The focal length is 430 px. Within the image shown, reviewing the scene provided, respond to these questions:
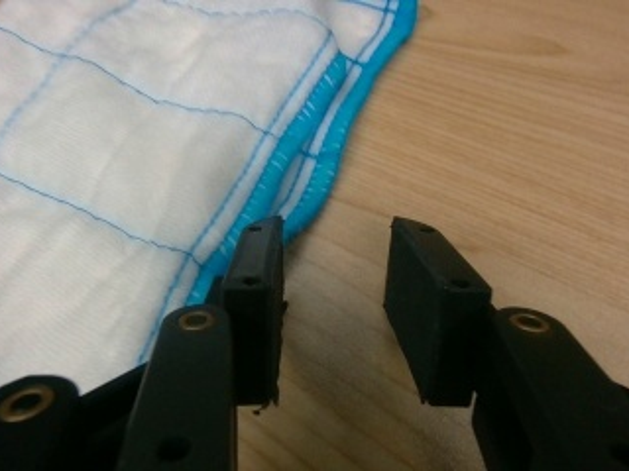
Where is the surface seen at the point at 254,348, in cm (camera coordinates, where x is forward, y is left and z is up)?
(7.3, 1.0, -1.9)

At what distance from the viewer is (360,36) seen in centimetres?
16.4

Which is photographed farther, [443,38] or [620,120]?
[443,38]

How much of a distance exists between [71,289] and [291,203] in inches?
2.61

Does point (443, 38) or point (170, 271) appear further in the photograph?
point (443, 38)

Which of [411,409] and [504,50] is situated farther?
[504,50]

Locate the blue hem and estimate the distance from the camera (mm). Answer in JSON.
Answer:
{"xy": [323, 173], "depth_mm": 131}

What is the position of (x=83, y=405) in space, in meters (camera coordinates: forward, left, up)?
(0.061, 0.034, -0.025)

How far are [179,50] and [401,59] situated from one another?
8.5cm

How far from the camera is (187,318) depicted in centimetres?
7.0

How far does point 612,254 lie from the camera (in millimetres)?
119

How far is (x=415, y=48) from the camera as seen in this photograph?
0.161m

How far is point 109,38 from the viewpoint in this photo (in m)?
0.166

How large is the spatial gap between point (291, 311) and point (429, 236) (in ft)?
0.140

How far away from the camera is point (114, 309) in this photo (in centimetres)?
11.1

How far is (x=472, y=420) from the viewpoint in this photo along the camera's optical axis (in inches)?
2.95

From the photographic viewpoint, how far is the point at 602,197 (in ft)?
0.419

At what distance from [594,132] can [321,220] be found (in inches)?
3.67
